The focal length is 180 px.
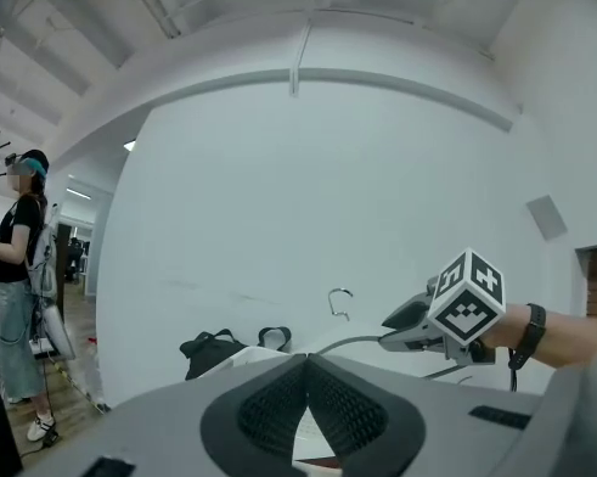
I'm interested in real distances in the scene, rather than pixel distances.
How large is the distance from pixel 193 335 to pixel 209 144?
83.3 cm

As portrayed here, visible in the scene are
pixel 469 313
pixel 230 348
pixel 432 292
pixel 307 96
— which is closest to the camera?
pixel 469 313

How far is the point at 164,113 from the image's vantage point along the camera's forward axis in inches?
36.25

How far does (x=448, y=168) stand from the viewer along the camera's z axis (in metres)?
0.624

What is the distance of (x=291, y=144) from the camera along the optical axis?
72.2cm

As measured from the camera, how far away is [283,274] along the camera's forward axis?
613mm

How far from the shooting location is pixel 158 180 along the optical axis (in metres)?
0.791

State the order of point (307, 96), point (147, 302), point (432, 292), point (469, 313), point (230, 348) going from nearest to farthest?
point (469, 313)
point (432, 292)
point (230, 348)
point (147, 302)
point (307, 96)

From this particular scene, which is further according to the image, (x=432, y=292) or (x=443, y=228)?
(x=443, y=228)

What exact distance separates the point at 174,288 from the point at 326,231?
25.39 inches

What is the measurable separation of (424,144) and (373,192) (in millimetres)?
358

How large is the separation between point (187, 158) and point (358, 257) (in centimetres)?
87.3

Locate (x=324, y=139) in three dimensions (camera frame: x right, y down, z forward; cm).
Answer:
(10.0, -40.5, 70.9)

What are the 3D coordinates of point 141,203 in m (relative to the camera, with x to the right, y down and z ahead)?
(-0.792, -0.196, 0.782)

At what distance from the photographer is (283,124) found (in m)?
0.750

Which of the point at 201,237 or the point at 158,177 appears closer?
the point at 201,237

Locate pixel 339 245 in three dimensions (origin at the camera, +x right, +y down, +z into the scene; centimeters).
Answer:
(14.0, 2.1, 61.2)

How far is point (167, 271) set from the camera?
2.224ft

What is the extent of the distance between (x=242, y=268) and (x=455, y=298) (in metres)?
0.610

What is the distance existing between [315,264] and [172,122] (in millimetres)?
1137

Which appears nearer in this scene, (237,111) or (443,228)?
(443,228)

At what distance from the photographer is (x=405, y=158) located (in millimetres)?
652

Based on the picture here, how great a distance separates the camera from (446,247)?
56.2cm
